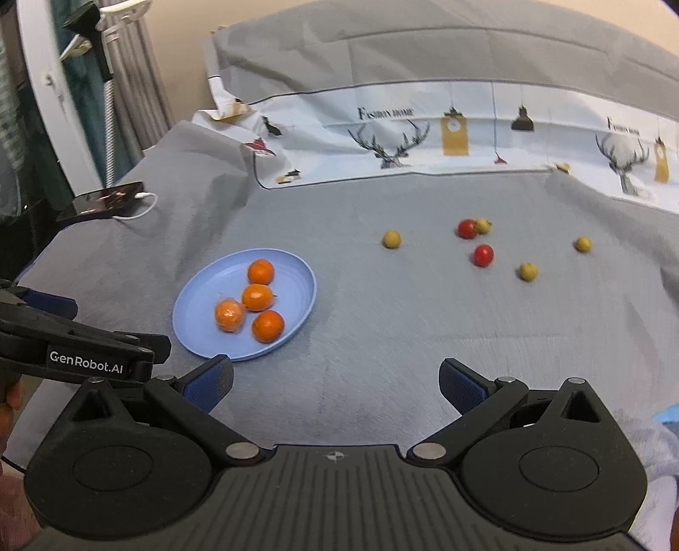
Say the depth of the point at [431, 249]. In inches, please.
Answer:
18.3
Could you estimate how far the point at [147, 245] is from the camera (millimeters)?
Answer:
398
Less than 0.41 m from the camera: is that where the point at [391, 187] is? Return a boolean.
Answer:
false
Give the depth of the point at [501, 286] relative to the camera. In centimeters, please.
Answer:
38.9
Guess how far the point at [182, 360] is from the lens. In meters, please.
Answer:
0.355
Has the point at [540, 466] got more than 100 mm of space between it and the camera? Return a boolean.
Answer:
false
